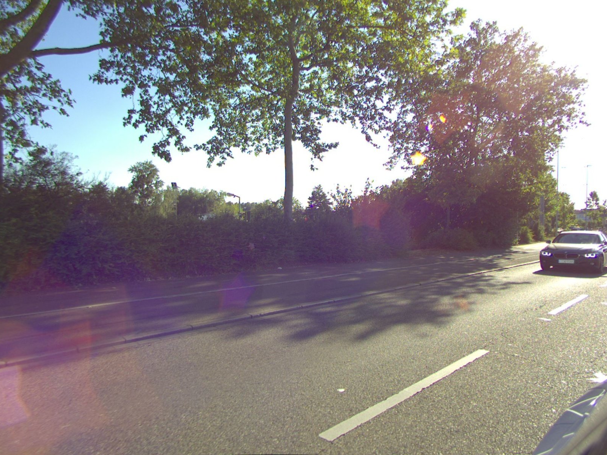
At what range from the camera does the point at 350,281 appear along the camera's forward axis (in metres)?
10.1

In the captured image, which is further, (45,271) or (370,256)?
(370,256)

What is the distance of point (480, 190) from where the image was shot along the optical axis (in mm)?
22353

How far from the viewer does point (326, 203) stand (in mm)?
17395

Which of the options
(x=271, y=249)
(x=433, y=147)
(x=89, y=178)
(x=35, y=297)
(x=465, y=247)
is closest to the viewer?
(x=35, y=297)

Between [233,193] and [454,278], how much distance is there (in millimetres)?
15155

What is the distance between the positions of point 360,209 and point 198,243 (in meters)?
8.76

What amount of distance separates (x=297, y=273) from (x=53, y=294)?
20.2 feet

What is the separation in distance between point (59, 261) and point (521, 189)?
2697 centimetres

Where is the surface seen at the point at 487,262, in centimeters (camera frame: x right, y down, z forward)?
(753, 138, 1609)

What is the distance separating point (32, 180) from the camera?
26.7 feet

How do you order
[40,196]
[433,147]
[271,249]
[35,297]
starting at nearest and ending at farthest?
[35,297], [40,196], [271,249], [433,147]

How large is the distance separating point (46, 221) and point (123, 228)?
162cm

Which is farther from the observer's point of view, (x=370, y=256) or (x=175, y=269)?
(x=370, y=256)

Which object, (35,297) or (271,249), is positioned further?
(271,249)

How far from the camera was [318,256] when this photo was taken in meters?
13.5

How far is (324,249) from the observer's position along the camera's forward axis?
45.6 ft

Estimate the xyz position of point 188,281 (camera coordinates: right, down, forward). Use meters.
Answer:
(-2.84, 1.29, 9.13)

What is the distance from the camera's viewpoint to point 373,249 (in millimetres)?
15842

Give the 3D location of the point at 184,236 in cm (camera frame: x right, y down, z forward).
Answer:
(-328, 24, 1014)

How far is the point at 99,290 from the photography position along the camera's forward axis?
24.8ft

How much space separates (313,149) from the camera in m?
18.0

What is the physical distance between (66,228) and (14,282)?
1460 millimetres
